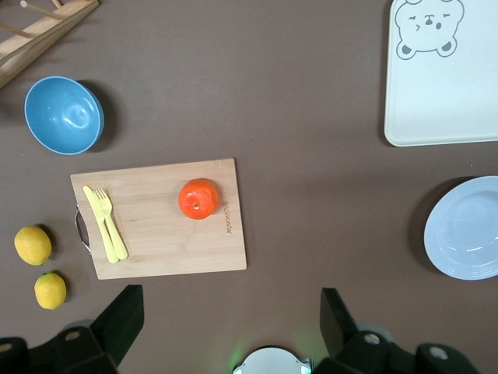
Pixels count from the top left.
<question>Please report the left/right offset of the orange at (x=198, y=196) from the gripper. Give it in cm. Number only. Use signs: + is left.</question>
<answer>8.6</answer>
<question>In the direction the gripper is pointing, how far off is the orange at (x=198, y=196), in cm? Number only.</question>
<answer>38.1</answer>
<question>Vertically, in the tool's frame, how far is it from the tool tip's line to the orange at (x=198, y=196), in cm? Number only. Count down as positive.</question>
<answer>-1.7</answer>
